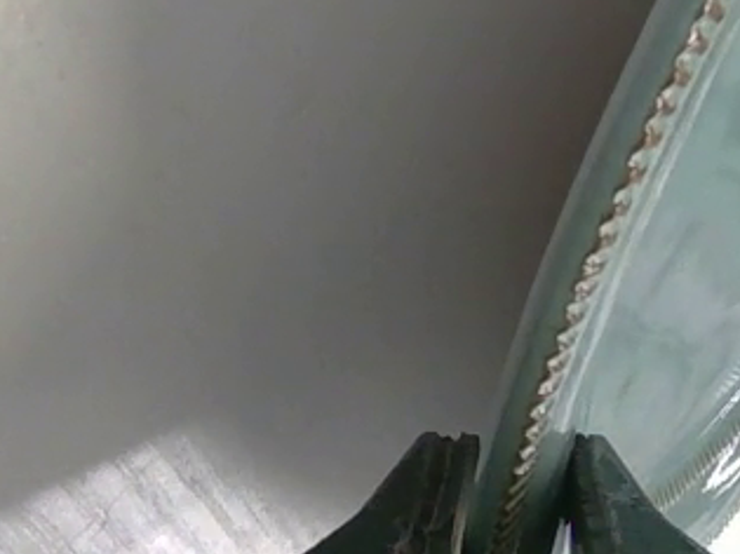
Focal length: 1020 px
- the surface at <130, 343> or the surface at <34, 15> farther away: the surface at <130, 343>
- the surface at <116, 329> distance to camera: 130 mm
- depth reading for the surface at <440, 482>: 118 mm
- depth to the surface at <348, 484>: 168 mm
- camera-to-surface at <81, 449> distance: 132 mm
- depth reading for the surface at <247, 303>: 141 mm
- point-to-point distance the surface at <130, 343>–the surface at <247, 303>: 17 mm
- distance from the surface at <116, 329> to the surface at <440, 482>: 43 mm
